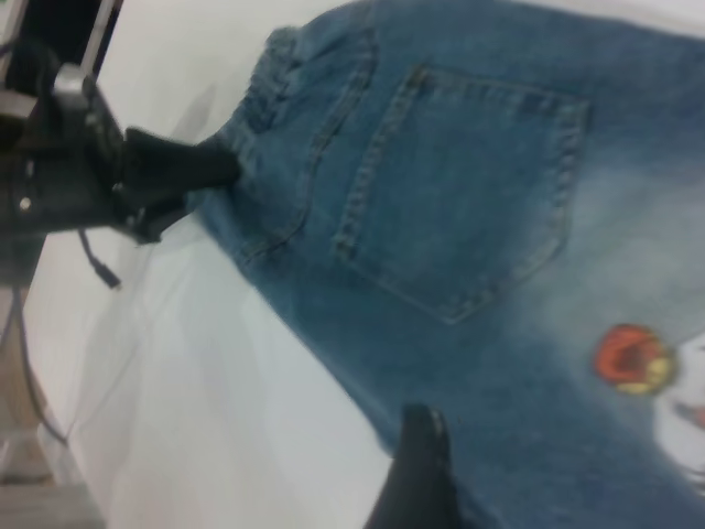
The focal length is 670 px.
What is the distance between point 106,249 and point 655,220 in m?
0.49

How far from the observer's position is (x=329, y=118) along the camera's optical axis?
0.42 m

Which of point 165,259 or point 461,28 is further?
point 165,259

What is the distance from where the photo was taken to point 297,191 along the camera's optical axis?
17.00 inches

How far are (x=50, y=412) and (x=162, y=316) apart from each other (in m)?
0.21

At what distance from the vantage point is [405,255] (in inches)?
14.53

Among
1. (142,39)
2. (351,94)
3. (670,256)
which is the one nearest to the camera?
(670,256)

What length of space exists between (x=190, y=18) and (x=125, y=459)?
1.221 ft

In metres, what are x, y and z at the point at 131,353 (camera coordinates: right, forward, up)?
(-0.182, 0.571, -0.070)

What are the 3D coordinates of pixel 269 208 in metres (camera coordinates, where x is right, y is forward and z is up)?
(-0.051, 0.447, 0.041)

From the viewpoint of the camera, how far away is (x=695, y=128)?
27.3cm

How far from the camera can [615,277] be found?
0.29 m

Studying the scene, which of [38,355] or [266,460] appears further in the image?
[38,355]

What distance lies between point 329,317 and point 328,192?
0.08 m

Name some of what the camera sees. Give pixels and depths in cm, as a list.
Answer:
- waistband (271, 83): 46.5 cm

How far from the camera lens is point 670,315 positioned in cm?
27.1

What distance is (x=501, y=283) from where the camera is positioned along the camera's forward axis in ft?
1.06

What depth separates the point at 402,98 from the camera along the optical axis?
1.262ft
